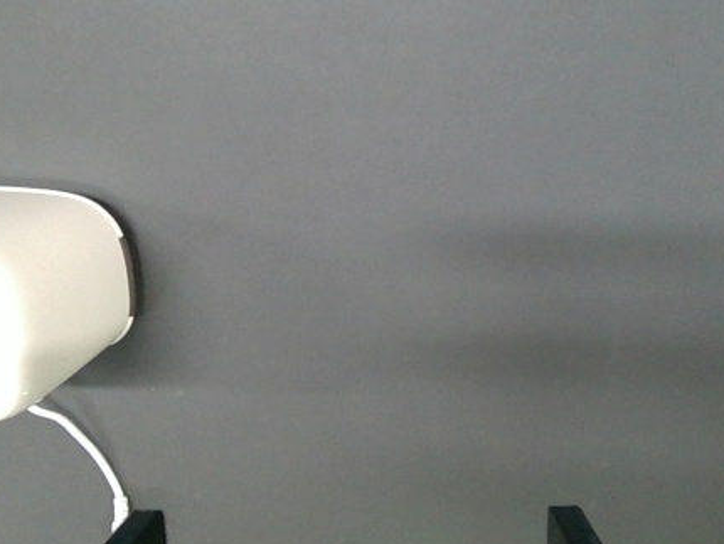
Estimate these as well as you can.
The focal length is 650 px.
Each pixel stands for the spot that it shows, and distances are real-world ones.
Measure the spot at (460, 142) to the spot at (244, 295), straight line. About 21.6cm.
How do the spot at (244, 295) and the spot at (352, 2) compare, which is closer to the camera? It's the spot at (352, 2).
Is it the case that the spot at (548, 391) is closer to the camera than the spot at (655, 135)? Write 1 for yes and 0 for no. 0
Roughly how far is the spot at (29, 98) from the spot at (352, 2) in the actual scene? It's about 26.4cm.
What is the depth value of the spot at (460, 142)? That's 48.7cm.
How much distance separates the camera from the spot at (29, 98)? I'd estimate 52.7cm.
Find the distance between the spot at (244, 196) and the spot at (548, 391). Estimated: 29.6cm.
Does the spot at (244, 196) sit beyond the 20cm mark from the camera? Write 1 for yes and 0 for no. 1
